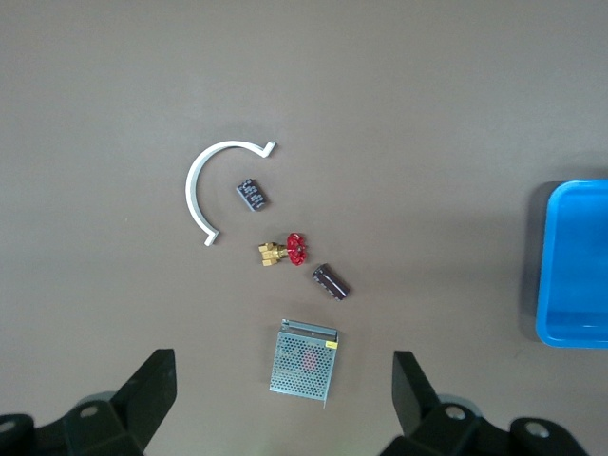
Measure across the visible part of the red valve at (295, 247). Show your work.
Physical span ≈ 5.2 cm
Edges: (294, 232), (298, 265)
Span in the image = √((298 - 294)² + (265 - 232)²) = 33 px
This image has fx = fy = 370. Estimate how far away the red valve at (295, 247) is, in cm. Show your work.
Distance = focal length · physical span / span in the image = 370 · 5.2 / 33 = 58.3 cm
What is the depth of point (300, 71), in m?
0.57
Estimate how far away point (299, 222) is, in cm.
61.1
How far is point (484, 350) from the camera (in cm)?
62.2
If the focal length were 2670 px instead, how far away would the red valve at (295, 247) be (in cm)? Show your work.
Distance = focal length · physical span / span in the image = 2670 · 5.2 / 33 = 420.7 cm
